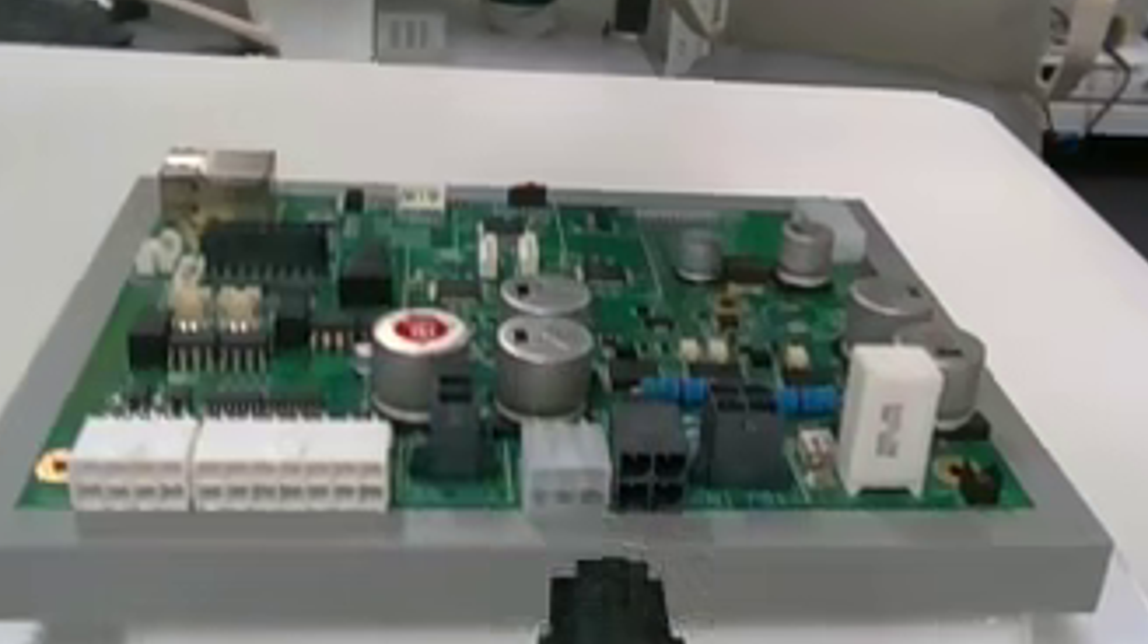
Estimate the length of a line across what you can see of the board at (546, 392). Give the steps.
True size ≈ 19.6 cm
Opposite edges: (8, 392), (1006, 392)
Size in pixels = 1006 - 8 = 998 px
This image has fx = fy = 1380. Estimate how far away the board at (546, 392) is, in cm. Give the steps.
Distance from the camera = focal length · true size / size in pixels = 1380 · 19.6 / 998 = 27.1 cm
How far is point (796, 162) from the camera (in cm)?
86.3
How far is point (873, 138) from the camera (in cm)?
93.2
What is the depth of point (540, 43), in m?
2.854
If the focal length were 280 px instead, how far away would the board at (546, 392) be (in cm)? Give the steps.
Distance from the camera = focal length · true size / size in pixels = 280 · 19.6 / 998 = 5.5 cm
